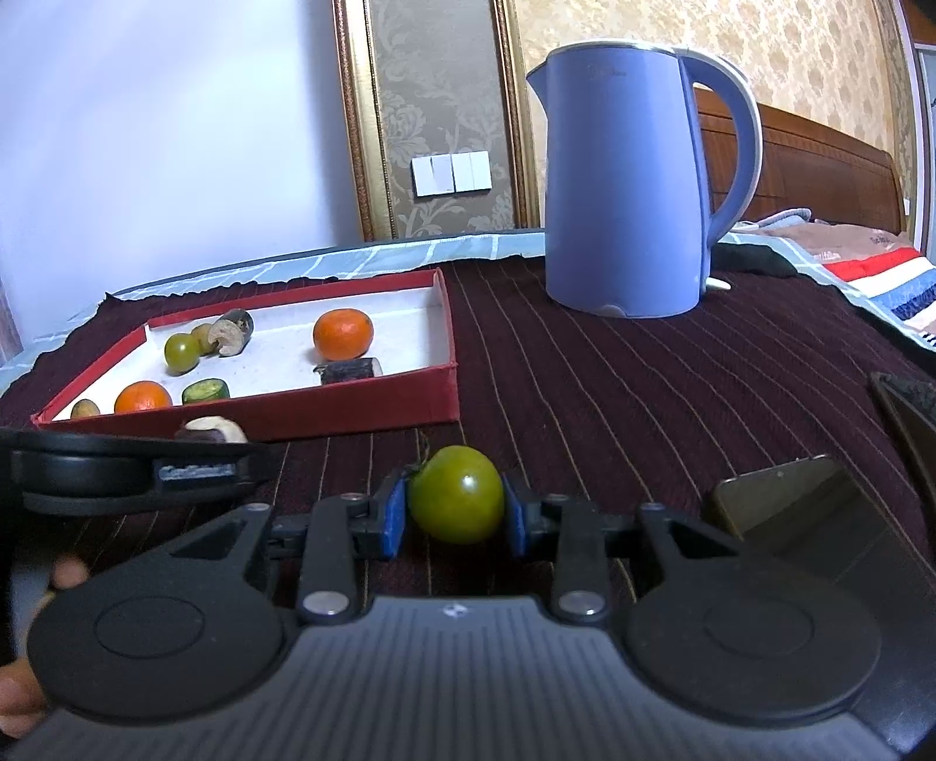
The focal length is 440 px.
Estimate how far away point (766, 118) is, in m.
0.942
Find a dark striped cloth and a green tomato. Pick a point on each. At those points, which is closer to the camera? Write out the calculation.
Dark striped cloth: pixel (622, 413), depth: about 21.3 cm
Green tomato: pixel (456, 495), depth: about 12.1 cm
Compare the depths: 12.1 < 21.3
Closer: green tomato
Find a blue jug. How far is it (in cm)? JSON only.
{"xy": [632, 225], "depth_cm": 30.0}
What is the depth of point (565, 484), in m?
0.175
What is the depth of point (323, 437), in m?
0.228
